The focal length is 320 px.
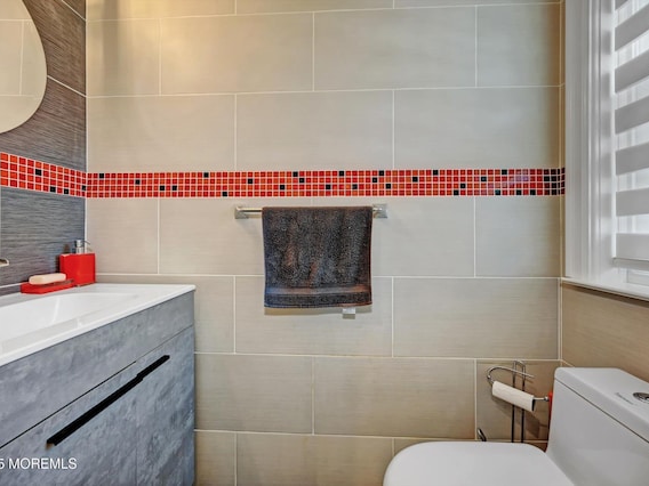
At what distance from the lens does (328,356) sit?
4.04 feet

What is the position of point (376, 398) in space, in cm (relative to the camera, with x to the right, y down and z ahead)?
(20, 59, 122)

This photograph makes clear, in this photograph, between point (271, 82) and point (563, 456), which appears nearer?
point (563, 456)

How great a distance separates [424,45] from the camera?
3.95ft

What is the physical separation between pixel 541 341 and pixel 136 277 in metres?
1.58

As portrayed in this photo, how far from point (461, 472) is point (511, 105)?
1.23m

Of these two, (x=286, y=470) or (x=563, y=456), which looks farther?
(x=286, y=470)

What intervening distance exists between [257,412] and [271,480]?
0.26 metres

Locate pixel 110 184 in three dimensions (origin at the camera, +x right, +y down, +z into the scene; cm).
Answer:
(-86, -24, 130)

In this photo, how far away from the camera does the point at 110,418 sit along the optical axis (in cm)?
78

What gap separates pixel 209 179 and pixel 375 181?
0.65 meters

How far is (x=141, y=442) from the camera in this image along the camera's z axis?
0.90 metres

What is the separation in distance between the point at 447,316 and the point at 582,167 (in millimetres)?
692

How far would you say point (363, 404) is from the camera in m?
1.22

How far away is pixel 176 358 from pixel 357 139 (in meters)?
1.02

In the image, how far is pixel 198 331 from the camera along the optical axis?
1.27m

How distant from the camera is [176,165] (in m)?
1.28

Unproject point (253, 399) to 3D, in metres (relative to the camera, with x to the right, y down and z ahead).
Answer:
(-0.28, 0.61, 1.25)

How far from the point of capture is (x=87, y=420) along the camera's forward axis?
2.32 ft

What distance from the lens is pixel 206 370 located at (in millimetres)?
1264
